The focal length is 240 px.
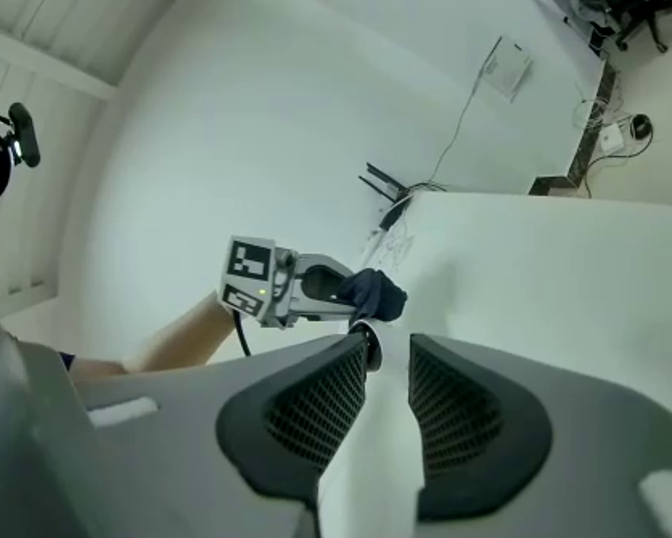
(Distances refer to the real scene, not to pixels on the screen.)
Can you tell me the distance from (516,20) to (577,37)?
47.5 cm

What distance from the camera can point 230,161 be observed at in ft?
3.811

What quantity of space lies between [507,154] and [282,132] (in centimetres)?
112.9

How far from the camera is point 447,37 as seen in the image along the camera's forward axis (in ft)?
2.268

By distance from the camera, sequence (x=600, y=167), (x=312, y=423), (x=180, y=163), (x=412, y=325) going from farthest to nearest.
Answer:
(x=180, y=163)
(x=600, y=167)
(x=412, y=325)
(x=312, y=423)

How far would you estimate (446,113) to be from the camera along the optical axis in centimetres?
88.0

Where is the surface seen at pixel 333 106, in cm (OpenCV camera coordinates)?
(-4.3, -77.8, 102.6)

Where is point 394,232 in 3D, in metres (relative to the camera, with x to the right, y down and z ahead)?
(0.216, -0.135, 0.880)

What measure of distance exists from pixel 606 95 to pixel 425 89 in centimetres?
114.9

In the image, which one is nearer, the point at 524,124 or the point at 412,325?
the point at 412,325

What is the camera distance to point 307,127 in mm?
1075

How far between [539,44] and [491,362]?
156.6 cm

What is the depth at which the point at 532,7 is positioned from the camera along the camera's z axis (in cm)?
53.3

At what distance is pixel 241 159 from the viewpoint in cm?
115.4

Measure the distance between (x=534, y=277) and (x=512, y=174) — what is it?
1096mm

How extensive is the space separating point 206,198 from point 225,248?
0.280 meters

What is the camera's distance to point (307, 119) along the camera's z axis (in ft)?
3.483

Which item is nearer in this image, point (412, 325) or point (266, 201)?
point (412, 325)

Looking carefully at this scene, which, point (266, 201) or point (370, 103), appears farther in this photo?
point (266, 201)

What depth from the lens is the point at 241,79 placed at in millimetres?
1022

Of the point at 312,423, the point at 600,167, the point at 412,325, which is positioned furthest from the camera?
the point at 600,167

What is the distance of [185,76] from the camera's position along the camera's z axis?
1036 millimetres

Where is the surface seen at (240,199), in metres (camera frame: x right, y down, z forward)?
(-0.500, -0.336, 1.217)
